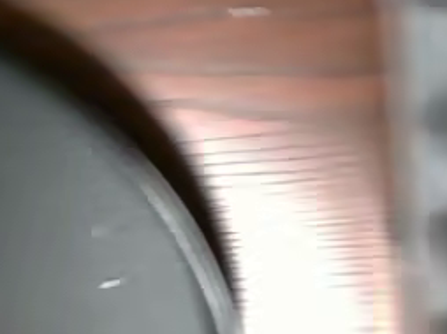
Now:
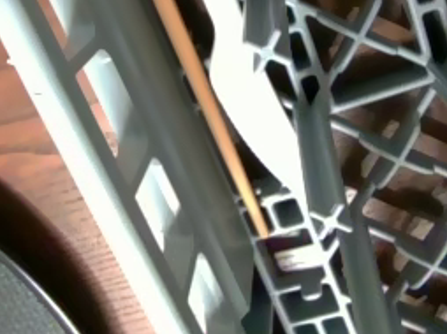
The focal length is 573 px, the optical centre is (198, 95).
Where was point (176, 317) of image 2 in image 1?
out of view
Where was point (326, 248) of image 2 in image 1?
out of view
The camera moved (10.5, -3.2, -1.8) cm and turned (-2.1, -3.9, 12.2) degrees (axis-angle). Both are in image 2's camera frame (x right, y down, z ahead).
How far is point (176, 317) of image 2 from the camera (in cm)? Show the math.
Same point in image 1: out of view, so can't triangulate
Depth by eye ≈ 16.7 cm
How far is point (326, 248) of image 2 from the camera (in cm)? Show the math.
Same point in image 1: out of view, so can't triangulate
Depth by eye ≈ 25.0 cm
